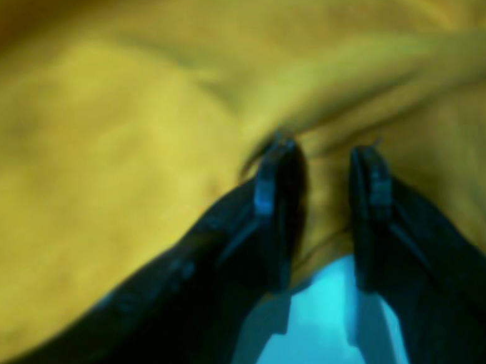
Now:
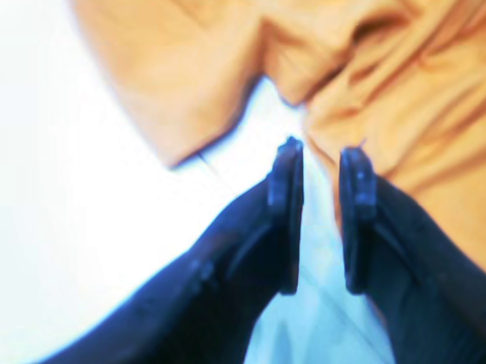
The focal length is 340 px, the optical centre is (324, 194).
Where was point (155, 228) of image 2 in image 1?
out of view
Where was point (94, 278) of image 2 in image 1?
out of view
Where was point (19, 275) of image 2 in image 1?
out of view
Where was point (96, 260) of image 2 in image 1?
out of view
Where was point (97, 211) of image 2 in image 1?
out of view
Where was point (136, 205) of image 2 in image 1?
out of view
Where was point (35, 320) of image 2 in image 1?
out of view
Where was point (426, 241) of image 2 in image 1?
on the gripper
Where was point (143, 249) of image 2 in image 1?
out of view
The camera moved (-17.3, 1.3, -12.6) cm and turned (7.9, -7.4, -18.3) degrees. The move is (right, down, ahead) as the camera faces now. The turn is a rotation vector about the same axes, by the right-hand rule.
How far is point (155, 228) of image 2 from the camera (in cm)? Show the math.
In image 1: out of view, so can't triangulate
Estimated depth ≈ 17.8 cm
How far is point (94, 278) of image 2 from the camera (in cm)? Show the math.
In image 1: out of view, so can't triangulate
Estimated depth ≈ 17.1 cm
